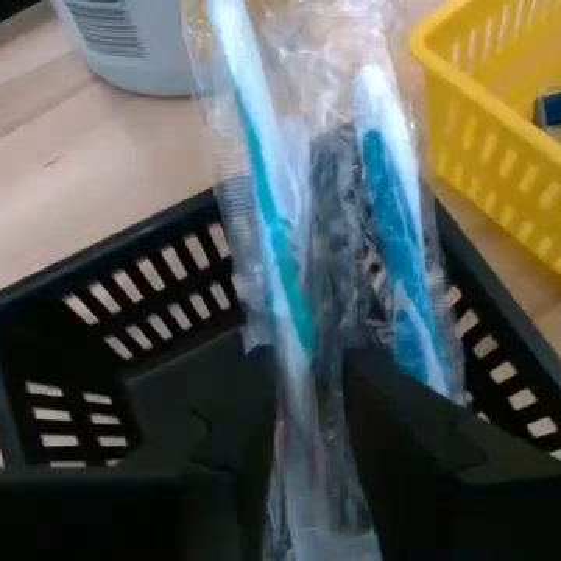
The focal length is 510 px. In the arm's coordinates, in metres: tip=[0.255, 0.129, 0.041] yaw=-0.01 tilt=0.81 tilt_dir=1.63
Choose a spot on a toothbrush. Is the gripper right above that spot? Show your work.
Toothbrush: at (391, 181)
Going straight down, the gripper lands at: (312, 373)
Error right in the picture ≈ 0.018 m
Error up in the picture ≈ 0.032 m
Picture right, in the arm's axes = (cos(yaw), sin(yaw)) = (cos(-0.01), sin(-0.01)) = (1.000, -0.010)
Picture up, in the arm's axes = (-sin(yaw), cos(yaw)) = (0.010, 1.000)
Move = error right * picture right + error up * picture up = 0.018 * (1.000, -0.010) + 0.032 * (0.010, 1.000) = (0.018, 0.032) m
Target = tip + move = (0.255, 0.129) + (0.018, 0.032) = (0.273, 0.161) m
Distance to move = sqrt(0.018^2 + 0.032^2) = 0.037 m
Lined up (within 0.02 m)? 0.037 >= 0.02, so no
